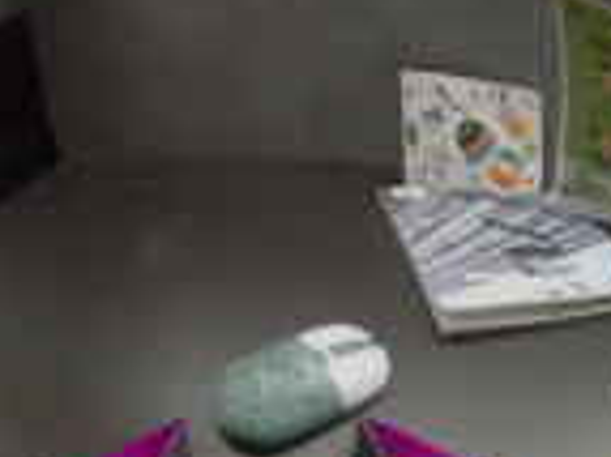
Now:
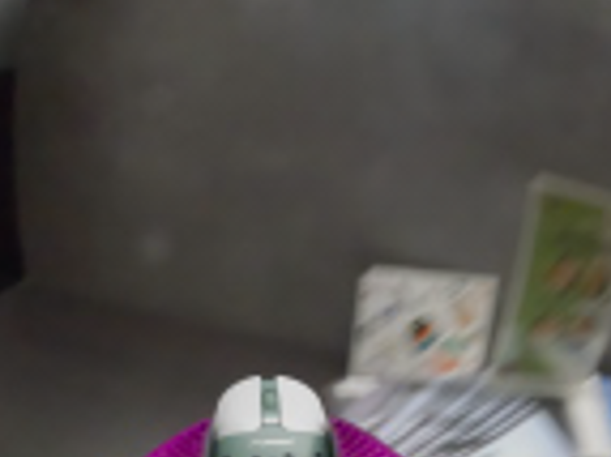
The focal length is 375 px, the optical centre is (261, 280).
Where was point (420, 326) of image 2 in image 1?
[469, 134]
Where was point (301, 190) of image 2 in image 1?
[321, 7]
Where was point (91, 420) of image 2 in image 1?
[118, 251]
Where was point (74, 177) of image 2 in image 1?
[96, 50]
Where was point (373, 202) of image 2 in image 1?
[398, 12]
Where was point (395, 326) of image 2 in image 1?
[443, 132]
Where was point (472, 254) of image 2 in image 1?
[511, 63]
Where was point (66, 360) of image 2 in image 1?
[97, 211]
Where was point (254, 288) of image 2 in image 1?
[289, 113]
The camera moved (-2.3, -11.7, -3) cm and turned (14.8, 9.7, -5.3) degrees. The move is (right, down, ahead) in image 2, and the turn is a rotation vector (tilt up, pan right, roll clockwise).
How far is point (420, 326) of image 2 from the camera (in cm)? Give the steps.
Same point in image 1: (469, 134)
Lens distortion: too large to triangulate
Estimated depth ~ 49.3 cm
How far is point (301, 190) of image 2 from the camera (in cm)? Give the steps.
Same point in image 1: (321, 7)
Lens distortion: too large to triangulate
Estimated depth ~ 51.6 cm
